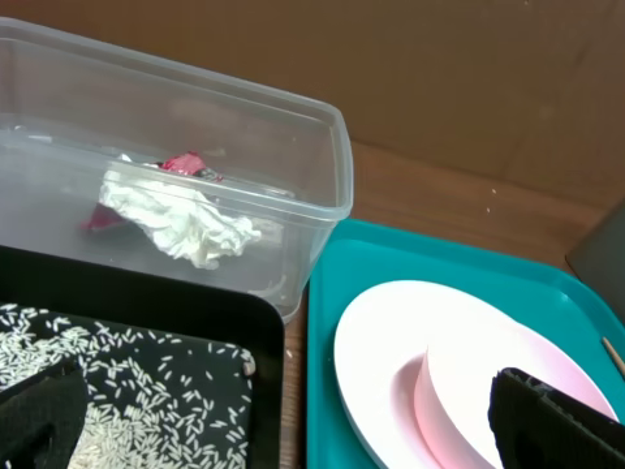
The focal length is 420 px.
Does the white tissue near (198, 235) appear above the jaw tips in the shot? Yes
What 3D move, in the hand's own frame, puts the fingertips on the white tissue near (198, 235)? Left: 59 millimetres, then down: 48 millimetres, then forward: 174 millimetres
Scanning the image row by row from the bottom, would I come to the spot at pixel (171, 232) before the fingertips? No
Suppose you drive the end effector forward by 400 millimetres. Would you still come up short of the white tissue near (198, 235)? No
